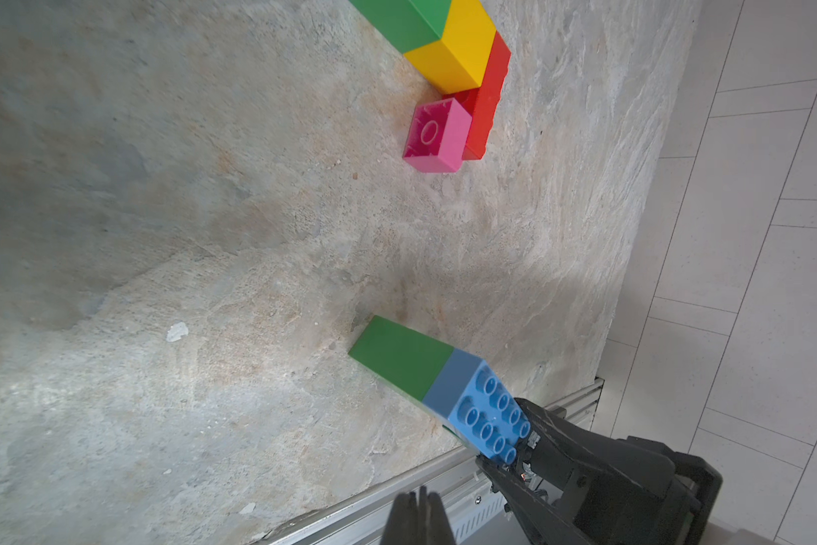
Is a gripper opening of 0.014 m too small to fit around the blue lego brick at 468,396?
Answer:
Yep.
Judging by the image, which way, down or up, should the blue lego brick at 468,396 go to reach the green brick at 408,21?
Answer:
up
